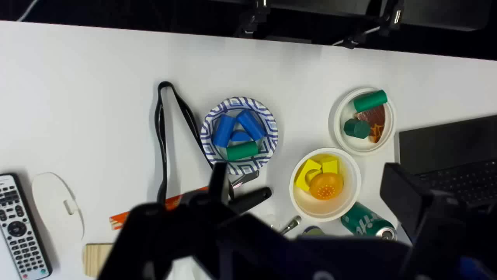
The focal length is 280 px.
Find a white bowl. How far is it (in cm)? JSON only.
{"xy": [321, 211], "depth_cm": 60.4}
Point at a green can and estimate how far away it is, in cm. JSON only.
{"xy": [363, 222], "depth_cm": 57.7}
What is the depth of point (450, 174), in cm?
68.8
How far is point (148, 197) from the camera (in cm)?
56.8
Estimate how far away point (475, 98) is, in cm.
67.5
